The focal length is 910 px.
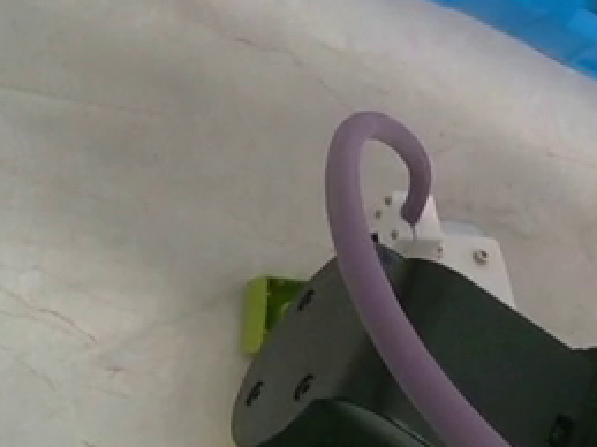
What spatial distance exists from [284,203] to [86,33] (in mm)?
112

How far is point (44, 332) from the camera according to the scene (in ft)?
1.191

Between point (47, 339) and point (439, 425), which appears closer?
point (439, 425)

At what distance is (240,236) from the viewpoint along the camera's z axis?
1.333 ft

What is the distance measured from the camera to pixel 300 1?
44.2 cm

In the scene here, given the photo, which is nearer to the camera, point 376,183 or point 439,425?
point 439,425

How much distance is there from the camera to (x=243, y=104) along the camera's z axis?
418mm

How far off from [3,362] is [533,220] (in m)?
0.275

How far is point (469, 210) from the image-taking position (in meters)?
0.466

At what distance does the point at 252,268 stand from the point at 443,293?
223mm

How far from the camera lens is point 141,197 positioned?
38.9 centimetres

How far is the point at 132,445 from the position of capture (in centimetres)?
37.0

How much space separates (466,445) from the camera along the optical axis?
157mm

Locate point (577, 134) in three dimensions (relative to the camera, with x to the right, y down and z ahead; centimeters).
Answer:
(16.3, -5.2, 51.3)

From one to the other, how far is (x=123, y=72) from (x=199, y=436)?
155mm

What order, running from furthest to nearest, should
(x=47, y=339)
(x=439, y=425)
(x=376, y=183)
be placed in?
(x=376, y=183) → (x=47, y=339) → (x=439, y=425)

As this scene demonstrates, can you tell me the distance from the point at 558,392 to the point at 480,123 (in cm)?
30.5

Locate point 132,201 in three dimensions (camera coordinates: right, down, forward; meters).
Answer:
(-0.067, -0.009, 0.387)

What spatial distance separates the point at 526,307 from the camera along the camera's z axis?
473 millimetres

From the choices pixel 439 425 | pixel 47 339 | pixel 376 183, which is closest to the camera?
pixel 439 425

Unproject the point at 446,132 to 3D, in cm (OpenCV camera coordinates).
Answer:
(7.8, -4.8, 46.9)

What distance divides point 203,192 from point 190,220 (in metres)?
0.014
